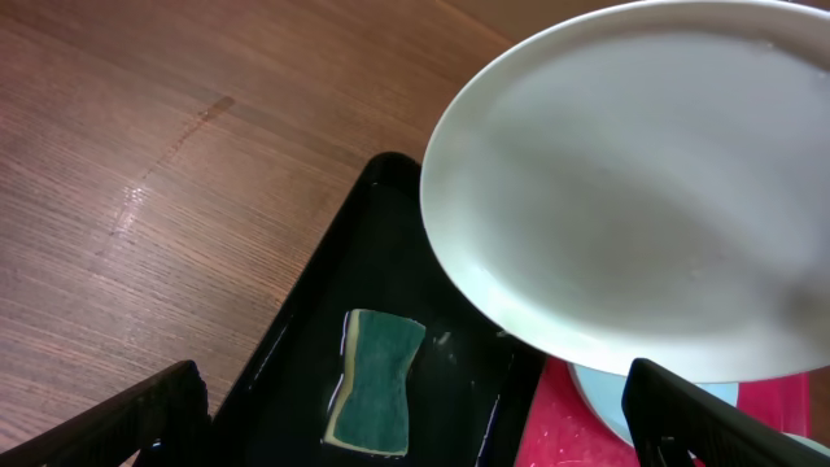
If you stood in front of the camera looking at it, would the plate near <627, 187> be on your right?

no

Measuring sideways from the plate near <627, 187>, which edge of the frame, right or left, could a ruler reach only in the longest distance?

left

